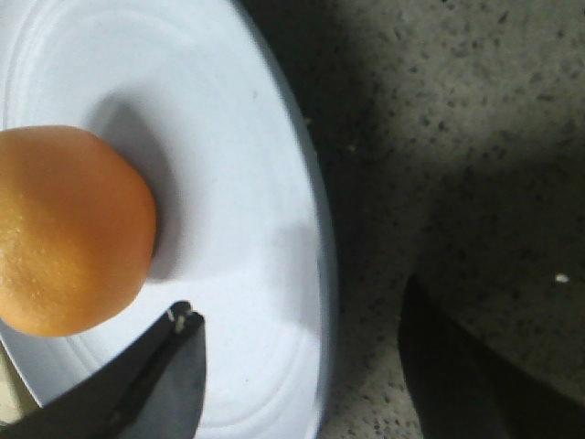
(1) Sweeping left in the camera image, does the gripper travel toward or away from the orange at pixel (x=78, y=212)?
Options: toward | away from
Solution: toward
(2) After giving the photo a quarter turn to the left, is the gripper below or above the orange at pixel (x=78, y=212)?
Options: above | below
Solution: above
